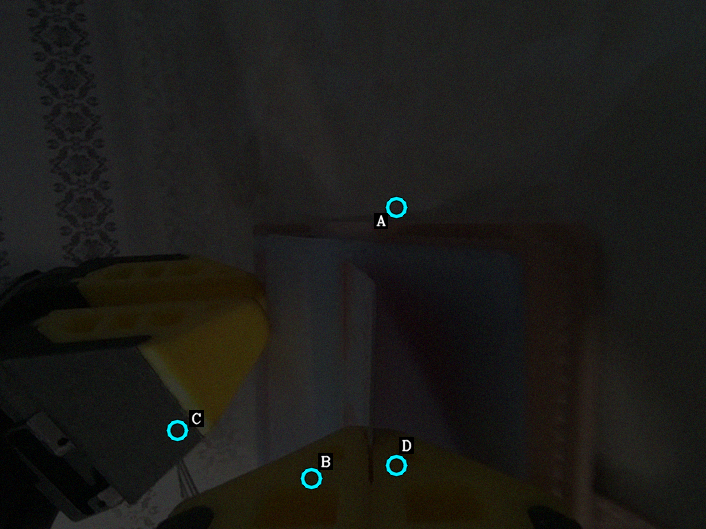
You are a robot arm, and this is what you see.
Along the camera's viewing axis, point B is 71 mm out.
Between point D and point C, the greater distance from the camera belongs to point C.
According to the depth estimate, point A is 114 mm from the camera.
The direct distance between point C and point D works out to 91 mm.
